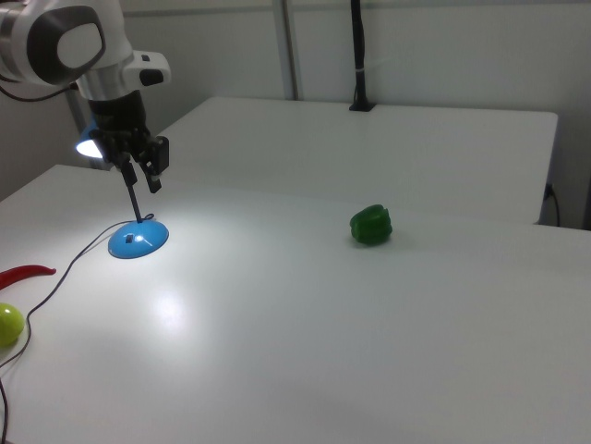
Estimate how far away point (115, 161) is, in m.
0.904
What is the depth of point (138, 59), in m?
0.796
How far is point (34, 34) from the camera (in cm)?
64.4
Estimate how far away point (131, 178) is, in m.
0.936
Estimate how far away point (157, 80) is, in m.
0.801
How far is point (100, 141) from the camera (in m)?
0.890
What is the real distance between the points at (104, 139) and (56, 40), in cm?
25.4
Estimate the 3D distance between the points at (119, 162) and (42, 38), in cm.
28.0
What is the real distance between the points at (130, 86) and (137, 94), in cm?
3.2
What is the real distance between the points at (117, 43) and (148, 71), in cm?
5.5
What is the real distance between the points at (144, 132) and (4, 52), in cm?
23.1
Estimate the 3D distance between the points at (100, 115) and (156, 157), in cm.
10.0
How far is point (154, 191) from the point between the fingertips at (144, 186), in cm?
3.2
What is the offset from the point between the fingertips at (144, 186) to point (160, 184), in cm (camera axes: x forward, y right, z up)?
-1.9, 3.1, 0.2
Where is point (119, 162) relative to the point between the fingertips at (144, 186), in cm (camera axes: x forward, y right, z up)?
-3.1, -3.2, 3.7
